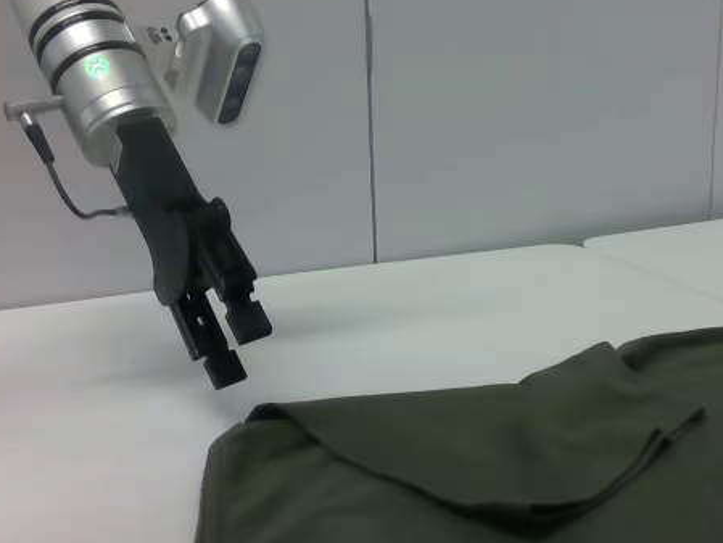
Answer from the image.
| sensor-to-table at pixel 71,429 distance | 589 mm. |
| sensor-to-shirt at pixel 554,493 distance | 470 mm. |
| sensor-to-point 327,350 distance | 704 mm. |
| sensor-to-point 269,65 distance | 846 mm. |
| sensor-to-point 614,274 distance | 861 mm. |
